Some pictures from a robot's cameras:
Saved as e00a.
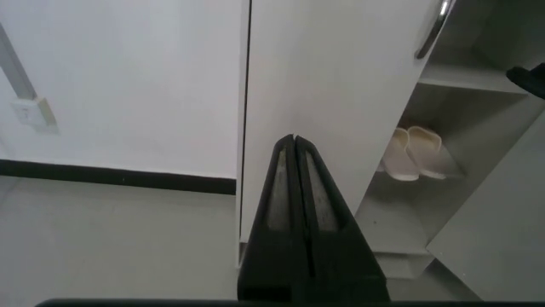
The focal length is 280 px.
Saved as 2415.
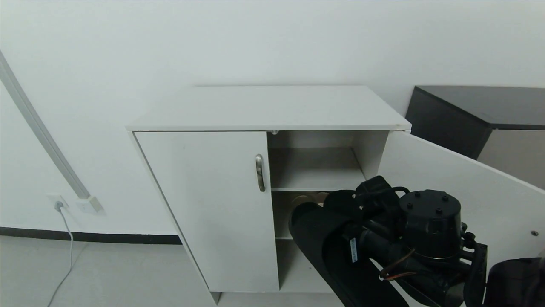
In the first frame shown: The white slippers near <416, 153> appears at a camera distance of 0.600 metres.
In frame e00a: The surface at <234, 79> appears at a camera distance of 0.656 metres.
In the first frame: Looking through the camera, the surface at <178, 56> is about 0.626 metres away.
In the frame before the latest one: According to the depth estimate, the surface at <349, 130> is 0.426 metres from the camera.
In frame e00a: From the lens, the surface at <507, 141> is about 0.489 metres away.
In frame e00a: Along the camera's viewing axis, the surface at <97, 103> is 0.704 metres out.
